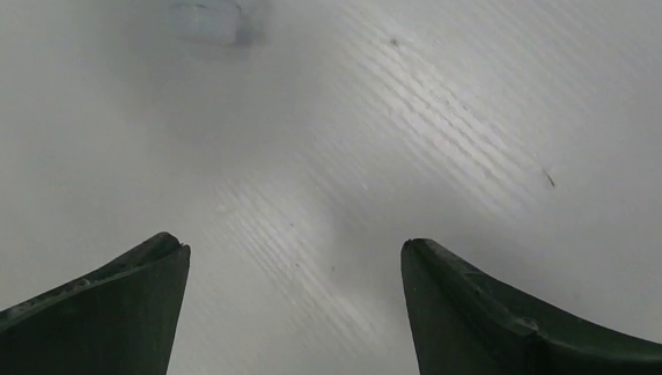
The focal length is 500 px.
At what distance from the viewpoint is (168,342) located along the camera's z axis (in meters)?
0.130

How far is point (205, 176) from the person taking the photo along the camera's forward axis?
9.83 inches

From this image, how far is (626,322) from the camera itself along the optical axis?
0.210m

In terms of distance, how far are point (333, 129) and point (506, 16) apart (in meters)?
0.090

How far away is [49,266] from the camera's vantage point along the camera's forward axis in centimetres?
26.9

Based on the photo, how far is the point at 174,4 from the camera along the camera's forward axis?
209 mm

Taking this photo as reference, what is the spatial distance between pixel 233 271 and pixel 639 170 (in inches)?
7.26

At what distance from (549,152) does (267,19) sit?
0.470 ft

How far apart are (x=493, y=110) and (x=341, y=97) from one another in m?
0.068

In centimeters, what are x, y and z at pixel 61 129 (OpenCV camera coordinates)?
(-15.0, -3.2, 26.8)

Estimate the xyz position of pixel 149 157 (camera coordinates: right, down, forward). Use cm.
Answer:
(-9.5, -1.5, 25.6)

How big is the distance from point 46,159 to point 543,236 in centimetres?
25.8

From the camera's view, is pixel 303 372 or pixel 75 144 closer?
pixel 303 372

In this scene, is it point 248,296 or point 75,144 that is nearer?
point 248,296

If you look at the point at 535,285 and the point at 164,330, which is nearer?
the point at 164,330

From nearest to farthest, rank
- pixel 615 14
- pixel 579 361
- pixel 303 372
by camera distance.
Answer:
pixel 579 361, pixel 615 14, pixel 303 372

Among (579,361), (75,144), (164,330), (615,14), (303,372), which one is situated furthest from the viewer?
(75,144)

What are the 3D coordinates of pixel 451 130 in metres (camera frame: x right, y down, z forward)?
(0.053, -0.025, 0.225)

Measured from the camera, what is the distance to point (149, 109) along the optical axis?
0.256m

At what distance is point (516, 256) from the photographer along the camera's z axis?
0.719ft

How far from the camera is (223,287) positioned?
0.811 feet

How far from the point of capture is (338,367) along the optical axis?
235mm
